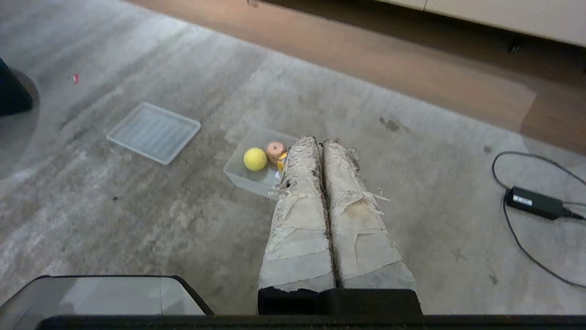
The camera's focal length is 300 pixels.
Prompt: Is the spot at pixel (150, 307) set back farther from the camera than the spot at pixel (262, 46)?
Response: no

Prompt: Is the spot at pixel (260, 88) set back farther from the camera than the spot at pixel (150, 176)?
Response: yes

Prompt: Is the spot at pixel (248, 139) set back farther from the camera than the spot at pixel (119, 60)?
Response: no

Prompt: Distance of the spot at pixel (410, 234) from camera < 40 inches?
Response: yes

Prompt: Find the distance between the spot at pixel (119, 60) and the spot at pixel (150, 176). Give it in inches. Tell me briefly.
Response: ~25.8 inches

